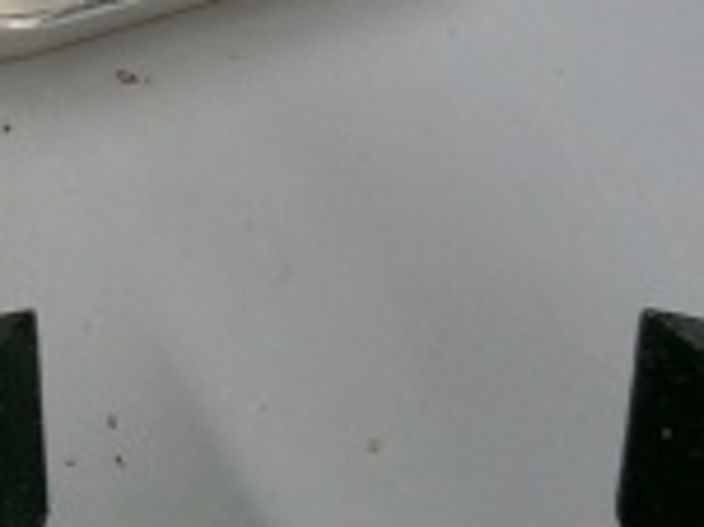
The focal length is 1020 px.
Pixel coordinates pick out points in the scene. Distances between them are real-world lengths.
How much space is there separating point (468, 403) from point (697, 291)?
0.062m

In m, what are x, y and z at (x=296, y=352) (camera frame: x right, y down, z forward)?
(-0.010, 0.015, 0.171)

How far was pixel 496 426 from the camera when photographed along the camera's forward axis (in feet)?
0.591

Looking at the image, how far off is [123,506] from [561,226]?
105mm

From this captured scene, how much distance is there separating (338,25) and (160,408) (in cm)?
9.1

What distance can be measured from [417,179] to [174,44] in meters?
0.053

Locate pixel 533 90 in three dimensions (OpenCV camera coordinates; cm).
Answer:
(3.8, -3.6, 22.1)

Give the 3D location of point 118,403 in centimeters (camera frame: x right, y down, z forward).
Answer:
(-3.7, 2.2, 15.5)

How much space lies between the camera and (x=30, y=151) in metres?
0.169

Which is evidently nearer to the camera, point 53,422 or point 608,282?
point 53,422

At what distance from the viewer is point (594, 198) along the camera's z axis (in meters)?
0.214

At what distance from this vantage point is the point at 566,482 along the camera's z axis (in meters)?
0.181

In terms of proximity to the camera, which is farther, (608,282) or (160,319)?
(608,282)

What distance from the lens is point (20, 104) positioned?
0.565 feet

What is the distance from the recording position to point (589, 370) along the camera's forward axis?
0.194 metres

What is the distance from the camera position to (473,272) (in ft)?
0.634

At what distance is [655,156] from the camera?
226 mm

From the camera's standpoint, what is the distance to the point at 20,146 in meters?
0.168

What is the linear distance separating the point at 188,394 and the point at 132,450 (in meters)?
0.013

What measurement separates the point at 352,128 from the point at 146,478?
0.266 feet
